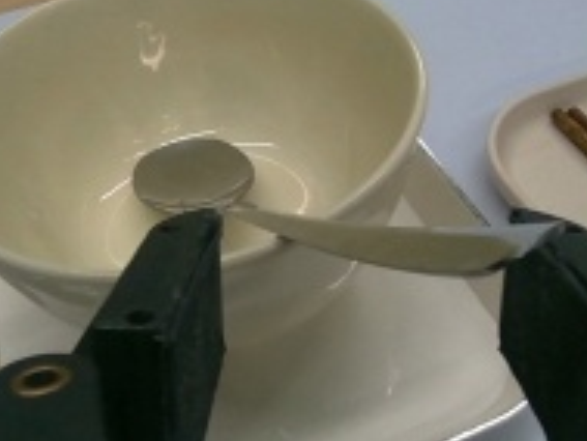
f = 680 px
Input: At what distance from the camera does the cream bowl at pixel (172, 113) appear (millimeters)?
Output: About 222 mm from the camera.
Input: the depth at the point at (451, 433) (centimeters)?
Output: 16.9 cm.
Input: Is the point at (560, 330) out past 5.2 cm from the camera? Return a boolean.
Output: true
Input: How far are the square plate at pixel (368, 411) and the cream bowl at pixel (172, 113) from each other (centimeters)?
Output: I get 11.4 cm.
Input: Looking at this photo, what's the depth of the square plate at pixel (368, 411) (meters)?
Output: Maybe 0.174 m.
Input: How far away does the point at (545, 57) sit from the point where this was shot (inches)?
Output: About 10.7 in.
